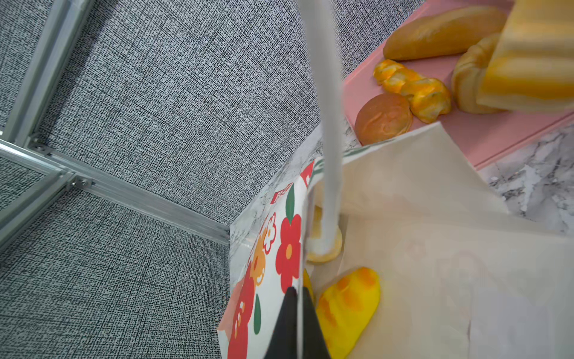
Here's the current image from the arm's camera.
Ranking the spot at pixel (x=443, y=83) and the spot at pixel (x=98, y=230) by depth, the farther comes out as the spot at pixel (x=98, y=230).
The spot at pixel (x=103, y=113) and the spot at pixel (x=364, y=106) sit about 0.547 m from each other.
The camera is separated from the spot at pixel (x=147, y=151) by 0.501 m.
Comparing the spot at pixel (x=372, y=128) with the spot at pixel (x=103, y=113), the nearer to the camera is the spot at pixel (x=372, y=128).
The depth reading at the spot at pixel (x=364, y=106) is 0.351 m.
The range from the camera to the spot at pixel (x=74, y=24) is 0.350 m.
